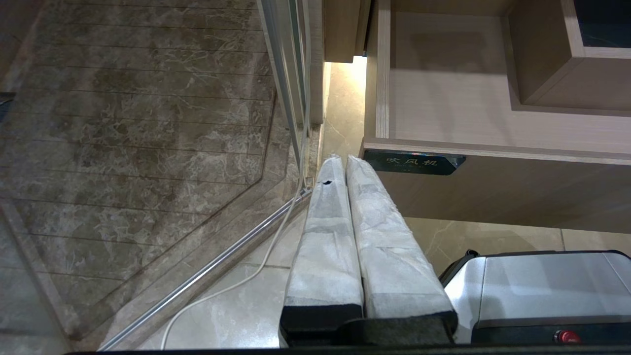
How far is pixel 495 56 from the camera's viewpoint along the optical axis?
51.2 centimetres

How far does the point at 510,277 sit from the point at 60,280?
78.0 centimetres

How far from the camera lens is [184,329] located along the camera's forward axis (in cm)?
59.3

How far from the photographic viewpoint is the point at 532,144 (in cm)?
46.7

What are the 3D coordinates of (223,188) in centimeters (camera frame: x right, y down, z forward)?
(-18.9, 1.7, 68.2)

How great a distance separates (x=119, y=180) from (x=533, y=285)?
76.9cm

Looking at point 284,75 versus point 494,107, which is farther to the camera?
point 494,107

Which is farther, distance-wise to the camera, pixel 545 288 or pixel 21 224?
pixel 21 224

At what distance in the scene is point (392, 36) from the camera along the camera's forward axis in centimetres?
53.4

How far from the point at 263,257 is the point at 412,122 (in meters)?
0.380

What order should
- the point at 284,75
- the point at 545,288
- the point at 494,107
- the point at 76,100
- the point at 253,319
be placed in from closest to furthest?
the point at 284,75
the point at 545,288
the point at 494,107
the point at 253,319
the point at 76,100

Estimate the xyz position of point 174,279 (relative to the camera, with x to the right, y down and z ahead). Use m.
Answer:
(-0.264, 0.188, 0.612)

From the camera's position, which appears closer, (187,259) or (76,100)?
(187,259)

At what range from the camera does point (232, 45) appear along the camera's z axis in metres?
0.821

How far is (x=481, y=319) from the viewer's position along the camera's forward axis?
1.405ft

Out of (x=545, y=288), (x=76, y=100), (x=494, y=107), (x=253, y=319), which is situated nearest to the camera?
(x=545, y=288)

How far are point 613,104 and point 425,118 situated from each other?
0.917 ft

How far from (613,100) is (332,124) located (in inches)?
19.34

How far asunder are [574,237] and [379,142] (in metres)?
0.593

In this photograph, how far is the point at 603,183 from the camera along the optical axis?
11.94 inches

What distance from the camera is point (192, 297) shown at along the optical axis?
2.000 feet

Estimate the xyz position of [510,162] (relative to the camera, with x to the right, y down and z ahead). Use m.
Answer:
(0.176, -0.016, 0.284)

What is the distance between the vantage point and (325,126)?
0.752 meters
